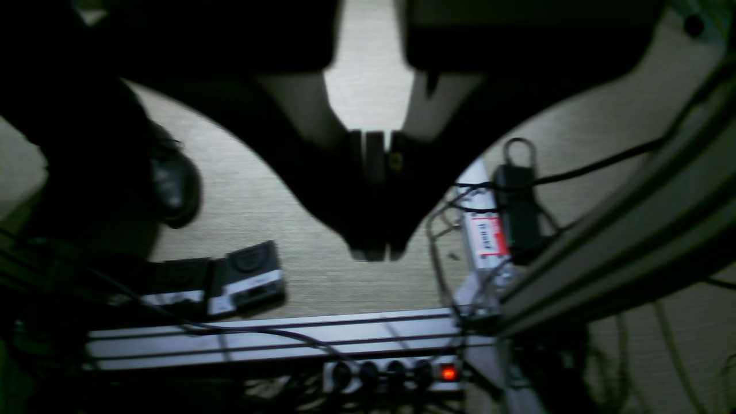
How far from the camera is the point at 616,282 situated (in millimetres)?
230

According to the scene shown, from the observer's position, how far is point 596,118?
2.492 ft

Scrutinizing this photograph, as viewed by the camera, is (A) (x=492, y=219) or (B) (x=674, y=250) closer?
(B) (x=674, y=250)

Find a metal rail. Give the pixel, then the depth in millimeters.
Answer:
[276,340], 471 millimeters

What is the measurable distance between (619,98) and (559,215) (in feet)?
1.391

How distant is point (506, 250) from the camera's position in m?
0.526

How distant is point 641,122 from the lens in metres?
0.750

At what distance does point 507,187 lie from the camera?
1.939 feet

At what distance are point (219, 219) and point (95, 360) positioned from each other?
293 millimetres

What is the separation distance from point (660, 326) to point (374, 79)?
764mm

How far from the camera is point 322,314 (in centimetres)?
53.7

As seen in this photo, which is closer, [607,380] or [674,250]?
[674,250]

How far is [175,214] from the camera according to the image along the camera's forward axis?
612mm

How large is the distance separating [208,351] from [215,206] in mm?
302

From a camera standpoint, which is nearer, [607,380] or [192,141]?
[607,380]

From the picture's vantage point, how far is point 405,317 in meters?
0.478

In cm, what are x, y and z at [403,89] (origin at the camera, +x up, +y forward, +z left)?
(29.3, 75.5, -9.6)

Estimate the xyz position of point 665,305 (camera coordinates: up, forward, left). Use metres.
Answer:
(-0.175, 0.547, -0.538)
